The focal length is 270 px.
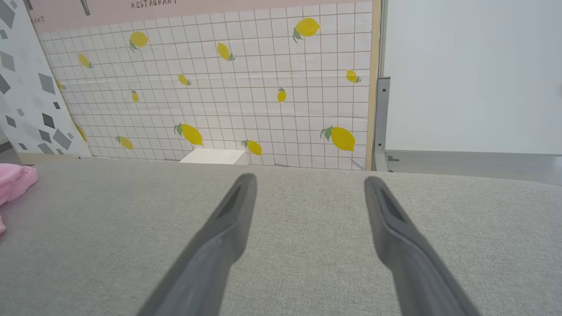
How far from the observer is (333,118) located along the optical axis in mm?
883

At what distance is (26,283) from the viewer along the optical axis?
0.299 metres

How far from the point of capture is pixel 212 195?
16.01 inches

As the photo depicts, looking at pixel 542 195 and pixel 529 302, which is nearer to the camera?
pixel 529 302

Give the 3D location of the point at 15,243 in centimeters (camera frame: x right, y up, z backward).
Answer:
(-33.6, -10.8, -36.0)

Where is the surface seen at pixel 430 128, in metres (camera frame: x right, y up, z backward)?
(0.540, 0.107, -0.949)

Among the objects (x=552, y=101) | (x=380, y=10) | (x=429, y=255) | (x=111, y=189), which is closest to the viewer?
(x=429, y=255)

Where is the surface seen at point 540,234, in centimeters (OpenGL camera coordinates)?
(28.6, -8.4, -27.6)

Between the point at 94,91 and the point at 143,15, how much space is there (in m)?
0.413

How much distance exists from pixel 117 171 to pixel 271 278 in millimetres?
400

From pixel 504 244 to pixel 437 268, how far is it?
28.6 centimetres

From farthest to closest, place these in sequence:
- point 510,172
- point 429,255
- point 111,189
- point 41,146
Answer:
1. point 41,146
2. point 510,172
3. point 111,189
4. point 429,255

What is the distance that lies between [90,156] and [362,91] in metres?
1.250

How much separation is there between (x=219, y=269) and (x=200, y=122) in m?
1.028

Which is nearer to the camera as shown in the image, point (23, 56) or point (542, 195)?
point (542, 195)

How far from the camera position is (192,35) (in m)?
0.895

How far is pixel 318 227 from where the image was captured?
322 mm

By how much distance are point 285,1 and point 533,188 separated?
72.3 cm

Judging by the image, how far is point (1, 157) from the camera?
5.411ft

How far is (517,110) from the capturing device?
2.761 feet

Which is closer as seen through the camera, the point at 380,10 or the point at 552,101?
the point at 380,10

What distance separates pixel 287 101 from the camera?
0.904 metres

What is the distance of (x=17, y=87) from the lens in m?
1.231
